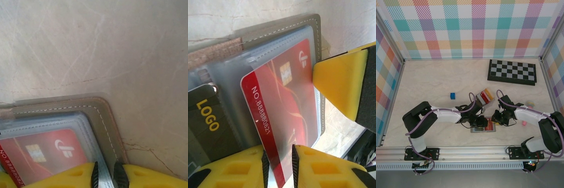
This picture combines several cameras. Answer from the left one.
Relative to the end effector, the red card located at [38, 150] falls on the left.
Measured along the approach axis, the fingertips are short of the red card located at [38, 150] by 1.3 centimeters.
